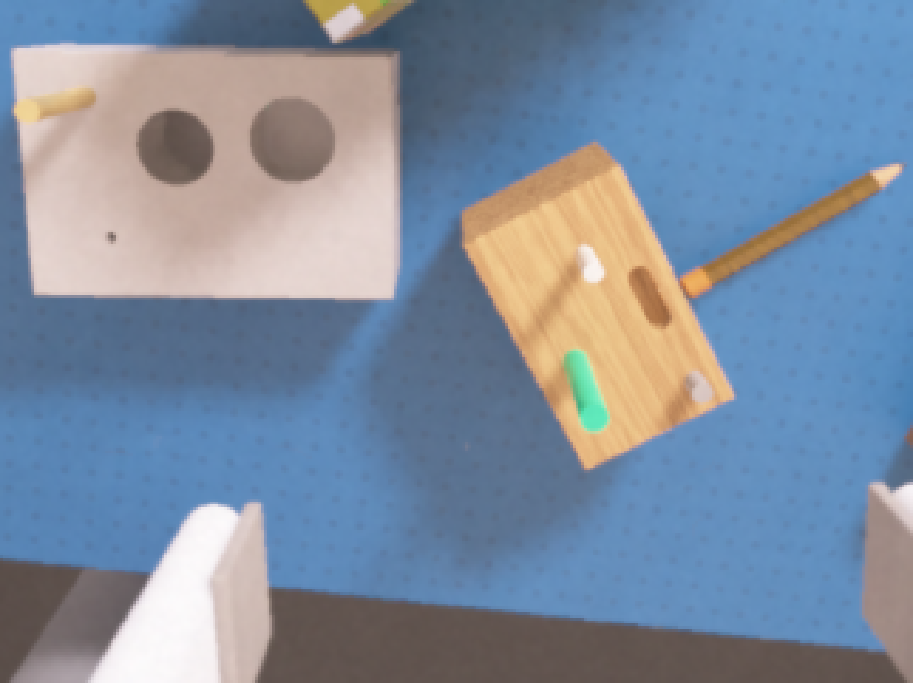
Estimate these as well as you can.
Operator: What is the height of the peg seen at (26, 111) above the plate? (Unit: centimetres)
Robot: 5.5
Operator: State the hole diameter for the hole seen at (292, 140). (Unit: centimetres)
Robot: 3.2
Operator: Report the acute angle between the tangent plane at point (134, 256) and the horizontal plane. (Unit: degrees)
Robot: 0
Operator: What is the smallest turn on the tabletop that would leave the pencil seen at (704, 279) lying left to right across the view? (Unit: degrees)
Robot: 31
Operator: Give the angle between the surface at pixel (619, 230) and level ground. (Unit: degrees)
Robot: 0
